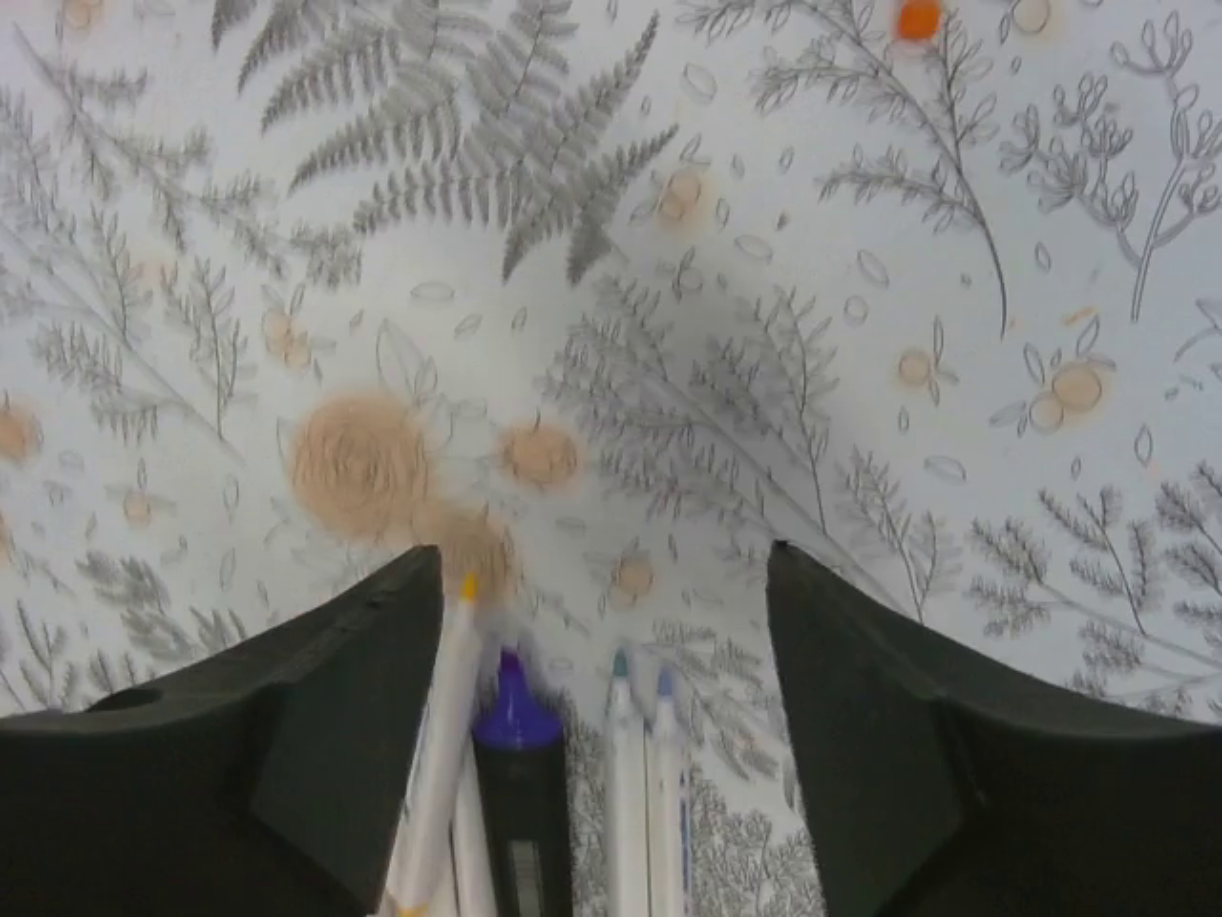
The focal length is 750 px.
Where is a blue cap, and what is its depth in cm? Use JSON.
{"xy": [520, 721], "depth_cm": 21.9}
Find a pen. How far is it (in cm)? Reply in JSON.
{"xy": [625, 822], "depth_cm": 22.8}
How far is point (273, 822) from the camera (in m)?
0.082
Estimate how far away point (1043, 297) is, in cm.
19.4
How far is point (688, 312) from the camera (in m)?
0.206
